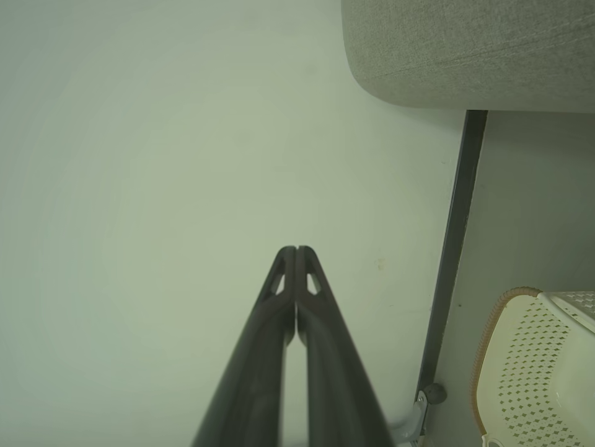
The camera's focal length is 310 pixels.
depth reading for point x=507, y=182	59 centimeters
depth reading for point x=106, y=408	77 centimeters
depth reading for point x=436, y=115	62 centimeters
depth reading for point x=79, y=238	60 centimeters
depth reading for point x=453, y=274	76 centimeters
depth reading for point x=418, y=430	90 centimeters
